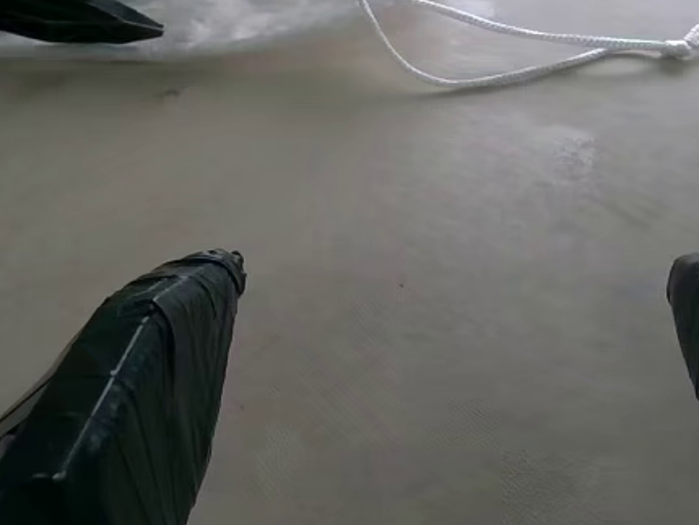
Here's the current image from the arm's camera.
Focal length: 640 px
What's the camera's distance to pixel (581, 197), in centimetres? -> 16.7
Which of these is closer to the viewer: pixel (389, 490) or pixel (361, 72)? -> pixel (389, 490)
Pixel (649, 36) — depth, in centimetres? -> 22.7
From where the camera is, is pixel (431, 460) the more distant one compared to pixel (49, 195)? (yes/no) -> No
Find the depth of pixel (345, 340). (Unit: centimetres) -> 14.2
